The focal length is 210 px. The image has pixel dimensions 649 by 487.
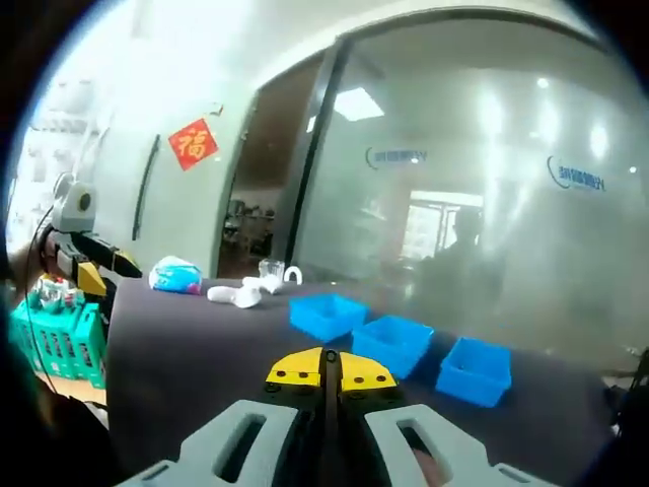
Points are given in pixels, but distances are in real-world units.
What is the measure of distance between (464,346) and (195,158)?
1857mm

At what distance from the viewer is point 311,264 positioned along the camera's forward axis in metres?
0.892

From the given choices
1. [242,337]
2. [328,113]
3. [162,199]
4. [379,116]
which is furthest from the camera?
[162,199]

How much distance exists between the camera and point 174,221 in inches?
49.73

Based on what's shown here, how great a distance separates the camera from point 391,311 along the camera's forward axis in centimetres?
65.1

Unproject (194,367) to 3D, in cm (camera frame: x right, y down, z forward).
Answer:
(-18.3, 15.3, 20.1)

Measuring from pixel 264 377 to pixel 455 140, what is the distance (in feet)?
2.490

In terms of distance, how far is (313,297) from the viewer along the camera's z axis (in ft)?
1.663

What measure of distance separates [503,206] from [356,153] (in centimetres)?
56.8

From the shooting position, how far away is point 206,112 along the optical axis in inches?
48.08

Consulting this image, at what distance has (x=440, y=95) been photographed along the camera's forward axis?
55.8 cm

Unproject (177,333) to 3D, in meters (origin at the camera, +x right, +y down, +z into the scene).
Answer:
(-0.256, 0.136, 0.259)

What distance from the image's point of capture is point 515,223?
0.426 metres

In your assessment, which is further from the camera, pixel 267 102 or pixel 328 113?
pixel 267 102

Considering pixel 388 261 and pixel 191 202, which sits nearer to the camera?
pixel 388 261

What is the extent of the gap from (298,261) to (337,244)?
0.228m

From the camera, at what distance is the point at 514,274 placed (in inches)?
16.59
